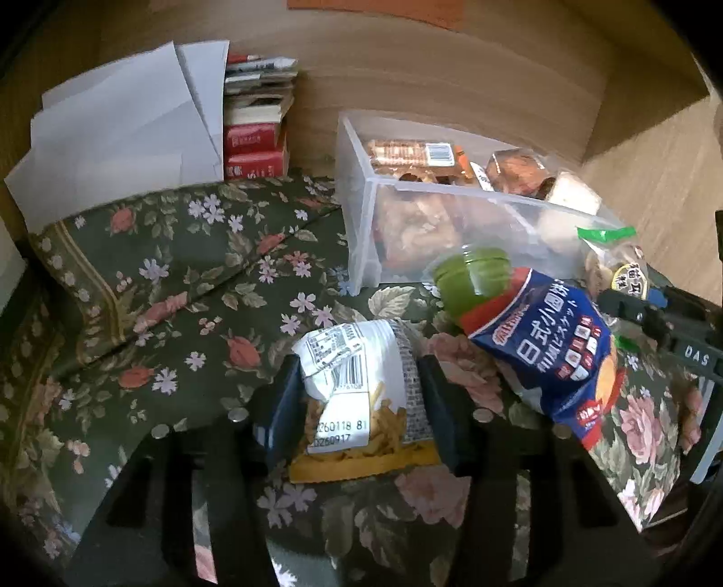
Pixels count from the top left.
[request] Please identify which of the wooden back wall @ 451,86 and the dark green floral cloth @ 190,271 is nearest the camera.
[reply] dark green floral cloth
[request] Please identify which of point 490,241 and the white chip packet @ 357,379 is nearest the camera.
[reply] white chip packet @ 357,379
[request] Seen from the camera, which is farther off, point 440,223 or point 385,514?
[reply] point 440,223
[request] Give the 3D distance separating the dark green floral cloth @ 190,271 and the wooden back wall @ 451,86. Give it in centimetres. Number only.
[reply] 36.0
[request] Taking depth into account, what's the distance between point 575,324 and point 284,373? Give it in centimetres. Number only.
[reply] 13.4
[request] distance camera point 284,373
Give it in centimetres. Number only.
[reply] 9.6
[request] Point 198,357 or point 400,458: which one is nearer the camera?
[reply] point 400,458
